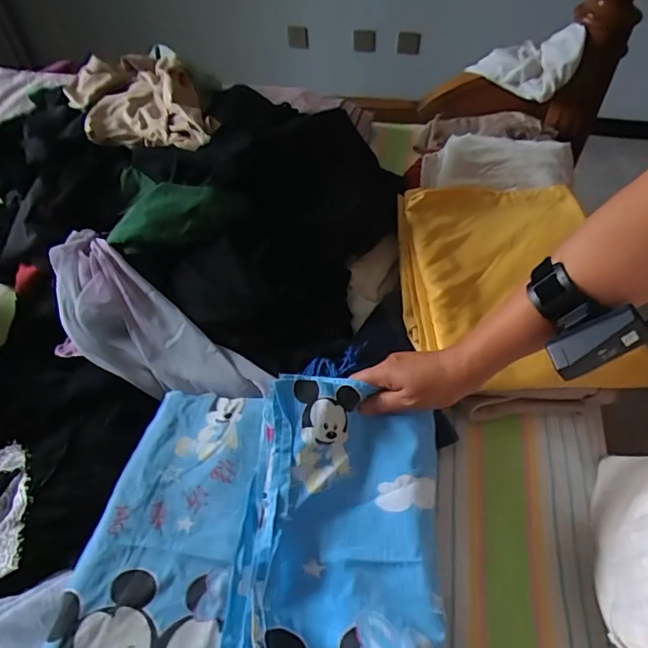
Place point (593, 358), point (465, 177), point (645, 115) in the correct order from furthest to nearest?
point (645, 115) > point (465, 177) > point (593, 358)

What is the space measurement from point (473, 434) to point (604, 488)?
6.23 inches

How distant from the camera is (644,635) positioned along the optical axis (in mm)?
358

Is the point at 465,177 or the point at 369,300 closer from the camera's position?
the point at 369,300

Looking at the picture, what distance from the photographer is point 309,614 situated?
431 millimetres

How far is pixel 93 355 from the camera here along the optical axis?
0.648 meters

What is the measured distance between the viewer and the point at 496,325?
0.437 metres

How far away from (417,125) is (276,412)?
2.867 feet

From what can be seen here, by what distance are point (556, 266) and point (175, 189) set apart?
19.60 inches

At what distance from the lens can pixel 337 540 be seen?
1.504 ft

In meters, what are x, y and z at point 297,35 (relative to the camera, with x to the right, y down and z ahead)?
(-0.107, -1.178, 1.971)

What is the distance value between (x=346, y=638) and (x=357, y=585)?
0.139 feet

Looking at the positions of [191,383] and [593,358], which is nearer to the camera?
[593,358]

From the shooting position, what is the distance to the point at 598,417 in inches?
25.66

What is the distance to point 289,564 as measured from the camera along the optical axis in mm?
451

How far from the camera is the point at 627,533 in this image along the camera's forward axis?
43.1 centimetres

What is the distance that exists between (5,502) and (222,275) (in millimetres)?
363

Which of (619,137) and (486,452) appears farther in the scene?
(619,137)

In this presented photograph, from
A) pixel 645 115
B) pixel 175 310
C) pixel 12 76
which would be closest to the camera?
pixel 175 310

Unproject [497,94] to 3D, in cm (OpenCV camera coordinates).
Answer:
(38.7, -51.1, 107.6)

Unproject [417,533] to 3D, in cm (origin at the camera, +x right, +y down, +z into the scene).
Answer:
(8.6, 19.2, 44.2)

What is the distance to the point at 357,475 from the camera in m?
0.480

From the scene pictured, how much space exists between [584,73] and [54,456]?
118.0cm
